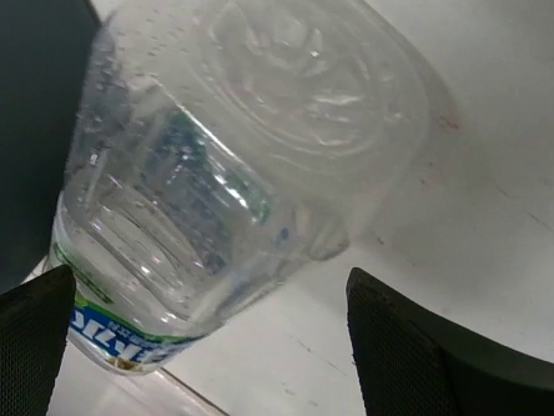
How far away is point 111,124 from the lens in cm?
14.8

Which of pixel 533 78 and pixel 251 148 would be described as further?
pixel 251 148

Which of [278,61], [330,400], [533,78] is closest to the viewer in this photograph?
[533,78]

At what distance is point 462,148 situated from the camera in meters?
0.137

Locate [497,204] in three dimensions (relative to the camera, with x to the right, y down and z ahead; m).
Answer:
(0.062, -0.001, 0.145)

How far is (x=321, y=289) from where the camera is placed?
0.209 metres

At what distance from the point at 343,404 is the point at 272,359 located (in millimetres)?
45

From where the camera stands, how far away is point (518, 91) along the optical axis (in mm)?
122

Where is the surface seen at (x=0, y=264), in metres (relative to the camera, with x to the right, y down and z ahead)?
(-0.093, 0.019, 0.156)

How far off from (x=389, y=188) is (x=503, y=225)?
3.4 cm

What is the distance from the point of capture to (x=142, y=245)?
0.149 metres

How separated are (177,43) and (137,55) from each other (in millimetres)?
13

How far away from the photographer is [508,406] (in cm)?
6.2

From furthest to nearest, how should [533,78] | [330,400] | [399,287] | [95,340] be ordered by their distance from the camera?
[330,400]
[399,287]
[95,340]
[533,78]

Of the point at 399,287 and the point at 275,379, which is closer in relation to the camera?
the point at 399,287

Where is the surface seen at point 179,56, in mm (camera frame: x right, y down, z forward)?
(-29, -45, 144)

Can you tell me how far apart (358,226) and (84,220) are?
0.093m

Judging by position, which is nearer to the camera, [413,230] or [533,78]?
[533,78]

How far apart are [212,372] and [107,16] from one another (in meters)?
0.242

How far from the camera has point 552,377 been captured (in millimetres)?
71

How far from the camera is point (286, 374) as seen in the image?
27.5 centimetres

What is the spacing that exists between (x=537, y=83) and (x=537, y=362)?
0.067 meters

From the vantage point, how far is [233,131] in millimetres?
149
